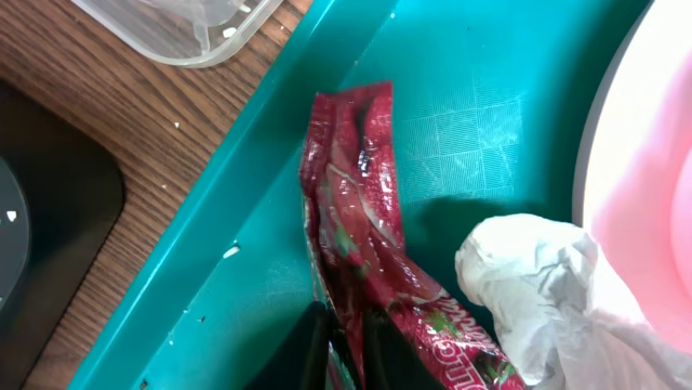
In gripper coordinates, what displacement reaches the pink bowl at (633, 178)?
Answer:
Right 7.9 cm, then up 3.5 cm, then forward 1.7 cm.
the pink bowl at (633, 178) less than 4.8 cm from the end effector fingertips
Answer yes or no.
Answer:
No.
